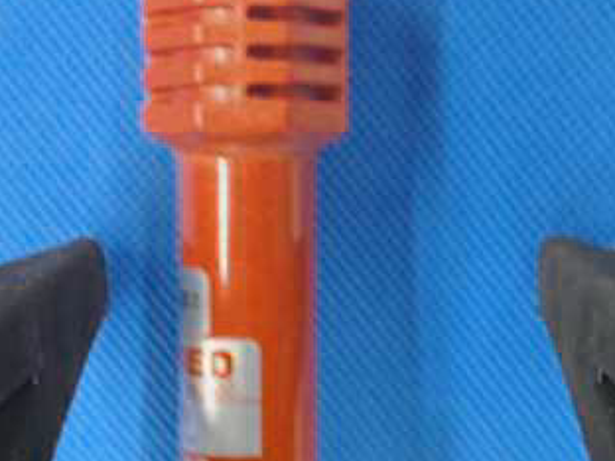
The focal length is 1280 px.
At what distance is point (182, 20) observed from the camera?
143mm

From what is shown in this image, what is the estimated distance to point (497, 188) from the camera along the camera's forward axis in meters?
0.157

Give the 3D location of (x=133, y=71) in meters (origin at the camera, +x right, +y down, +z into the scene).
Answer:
(-0.021, -0.019, 0.157)

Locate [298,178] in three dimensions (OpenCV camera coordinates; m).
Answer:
(-0.001, -0.005, 0.129)

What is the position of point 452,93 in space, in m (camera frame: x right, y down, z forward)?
(0.018, -0.017, 0.156)

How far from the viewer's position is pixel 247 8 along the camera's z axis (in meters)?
0.121

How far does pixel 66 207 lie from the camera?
0.158 meters

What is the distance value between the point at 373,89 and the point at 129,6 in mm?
31

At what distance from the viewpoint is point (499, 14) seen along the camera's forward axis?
0.510 ft

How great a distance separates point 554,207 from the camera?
15.7 centimetres

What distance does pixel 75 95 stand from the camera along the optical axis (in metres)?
0.157

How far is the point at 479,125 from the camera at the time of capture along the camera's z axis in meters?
0.157

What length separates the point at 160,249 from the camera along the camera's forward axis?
15.9 cm

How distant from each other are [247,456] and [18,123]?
49 millimetres
